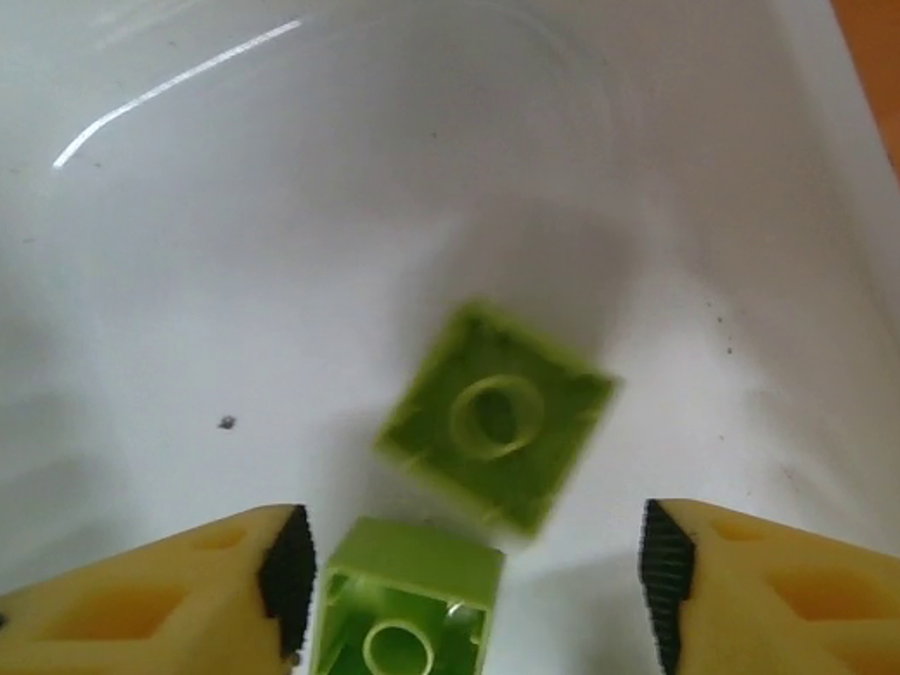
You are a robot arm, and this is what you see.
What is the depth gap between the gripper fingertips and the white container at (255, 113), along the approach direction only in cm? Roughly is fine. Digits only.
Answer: 7
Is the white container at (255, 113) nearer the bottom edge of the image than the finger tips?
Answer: no
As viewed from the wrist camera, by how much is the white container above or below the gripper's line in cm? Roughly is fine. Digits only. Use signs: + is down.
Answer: -4
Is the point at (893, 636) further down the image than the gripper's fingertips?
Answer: yes
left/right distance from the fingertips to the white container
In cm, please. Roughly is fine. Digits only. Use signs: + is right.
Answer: -5
